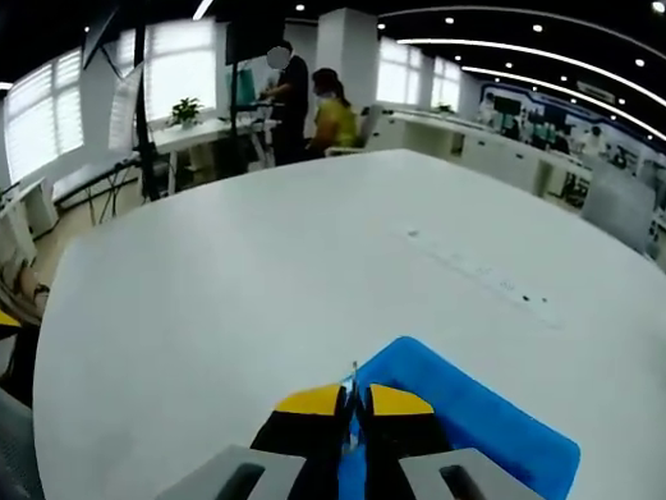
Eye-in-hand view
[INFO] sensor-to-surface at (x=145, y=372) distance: 0.19 m.
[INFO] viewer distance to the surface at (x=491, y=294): 0.30 m.
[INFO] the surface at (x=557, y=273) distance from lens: 0.33 m.
